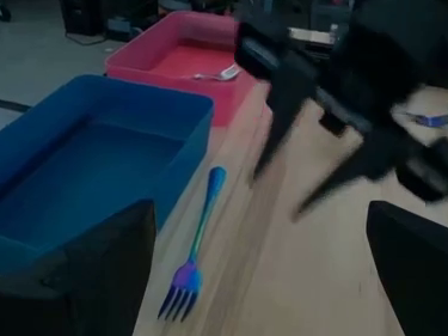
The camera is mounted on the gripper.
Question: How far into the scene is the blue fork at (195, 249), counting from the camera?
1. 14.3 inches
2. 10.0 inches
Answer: 1. 14.3 inches

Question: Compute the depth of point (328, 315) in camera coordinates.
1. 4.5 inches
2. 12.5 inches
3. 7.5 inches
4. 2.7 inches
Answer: 2. 12.5 inches

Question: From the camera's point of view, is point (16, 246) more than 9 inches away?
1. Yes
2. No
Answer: 1. Yes

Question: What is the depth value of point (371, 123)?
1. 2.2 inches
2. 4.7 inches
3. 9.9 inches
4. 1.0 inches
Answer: 3. 9.9 inches

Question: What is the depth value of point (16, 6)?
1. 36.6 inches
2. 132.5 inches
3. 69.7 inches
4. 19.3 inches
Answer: 2. 132.5 inches

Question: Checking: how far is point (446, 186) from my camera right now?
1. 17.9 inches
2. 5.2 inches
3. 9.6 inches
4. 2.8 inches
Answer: 3. 9.6 inches

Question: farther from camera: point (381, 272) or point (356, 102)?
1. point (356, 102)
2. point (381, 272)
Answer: 1. point (356, 102)

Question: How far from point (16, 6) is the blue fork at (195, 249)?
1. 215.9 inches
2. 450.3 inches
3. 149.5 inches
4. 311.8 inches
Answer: 3. 149.5 inches

